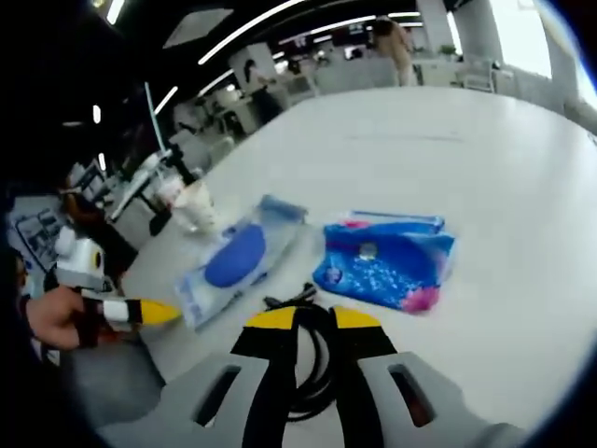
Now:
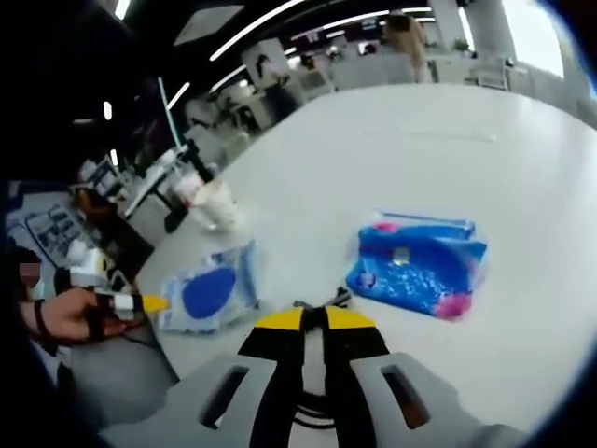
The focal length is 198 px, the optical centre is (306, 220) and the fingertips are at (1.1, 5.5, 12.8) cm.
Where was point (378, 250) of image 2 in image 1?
[345, 246]
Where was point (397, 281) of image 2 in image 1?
[363, 276]
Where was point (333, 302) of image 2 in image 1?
[300, 297]
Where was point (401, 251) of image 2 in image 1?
[368, 247]
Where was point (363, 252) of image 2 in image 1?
[329, 248]
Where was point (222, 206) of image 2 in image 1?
[202, 208]
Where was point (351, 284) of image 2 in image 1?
[317, 279]
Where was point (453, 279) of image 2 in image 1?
[421, 273]
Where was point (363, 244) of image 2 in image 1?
[329, 240]
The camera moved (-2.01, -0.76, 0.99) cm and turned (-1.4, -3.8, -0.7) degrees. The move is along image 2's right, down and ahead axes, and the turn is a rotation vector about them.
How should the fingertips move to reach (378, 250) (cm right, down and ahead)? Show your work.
Same point in image 1: (345, 246)
Lens distortion: too large to triangulate
Estimated depth ≈ 19.0 cm
Right of the camera ≈ 7.2 cm
Down from the camera ≈ 3.1 cm
From the fingertips = (right, down, depth) - fingertips = (7.2, 3.1, 19.0) - (1.1, 5.5, 12.8) = (6.1, -2.4, 6.2) cm
If I closed now, would that point be between the fingertips? no
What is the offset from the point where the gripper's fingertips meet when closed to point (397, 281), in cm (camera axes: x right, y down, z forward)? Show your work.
Same point in image 1: (363, 276)
Lens distortion: too large to triangulate
Estimated depth ≈ 16.9 cm
Right of the camera ≈ 8.7 cm
Down from the camera ≈ 5.9 cm
From the fingertips = (right, down, depth) - fingertips = (8.7, 5.9, 16.9) - (1.1, 5.5, 12.8) = (7.6, 0.4, 4.1) cm
If I closed now, would that point be between the fingertips? no
